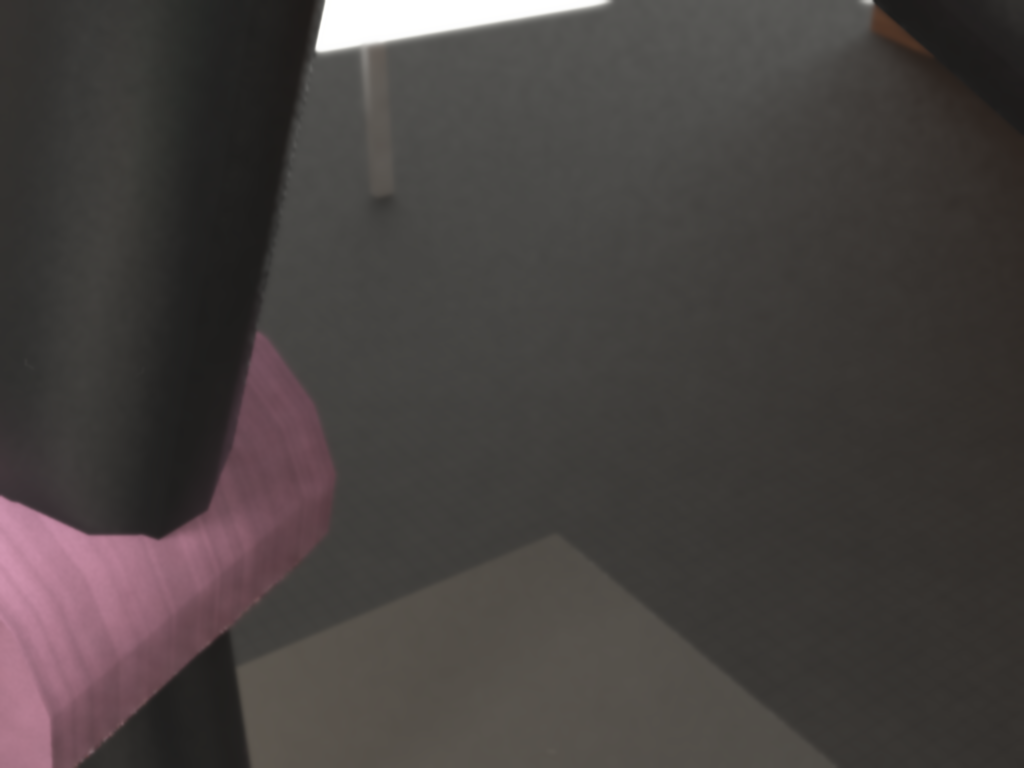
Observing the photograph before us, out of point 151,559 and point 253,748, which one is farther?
point 253,748

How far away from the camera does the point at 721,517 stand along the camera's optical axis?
2141mm

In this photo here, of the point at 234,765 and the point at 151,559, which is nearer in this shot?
the point at 151,559

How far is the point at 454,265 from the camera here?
306.5 cm

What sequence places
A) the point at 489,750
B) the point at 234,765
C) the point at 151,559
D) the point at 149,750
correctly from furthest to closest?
the point at 489,750
the point at 234,765
the point at 149,750
the point at 151,559

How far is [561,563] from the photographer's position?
606 mm

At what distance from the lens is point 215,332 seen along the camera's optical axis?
0.804 feet

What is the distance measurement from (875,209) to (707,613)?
1.79 m

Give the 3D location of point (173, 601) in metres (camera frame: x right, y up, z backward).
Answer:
(-0.075, -0.048, -0.278)

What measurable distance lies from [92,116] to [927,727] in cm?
171.7

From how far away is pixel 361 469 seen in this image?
2281mm

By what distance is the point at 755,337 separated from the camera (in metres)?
2.72

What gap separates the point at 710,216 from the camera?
3327mm

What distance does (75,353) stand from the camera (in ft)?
0.76

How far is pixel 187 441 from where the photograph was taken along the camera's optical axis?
26.0 cm

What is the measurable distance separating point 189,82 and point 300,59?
0.078 feet

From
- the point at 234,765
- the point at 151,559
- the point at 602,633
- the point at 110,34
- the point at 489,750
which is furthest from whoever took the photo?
the point at 602,633

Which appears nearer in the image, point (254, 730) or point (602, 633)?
point (254, 730)

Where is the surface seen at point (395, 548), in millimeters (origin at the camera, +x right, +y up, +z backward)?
(-193, -272, -2073)

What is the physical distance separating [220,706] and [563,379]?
7.379 ft

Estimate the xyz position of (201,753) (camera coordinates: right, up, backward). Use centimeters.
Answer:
(-7.9, -9.4, -32.0)

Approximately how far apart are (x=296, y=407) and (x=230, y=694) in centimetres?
8.0
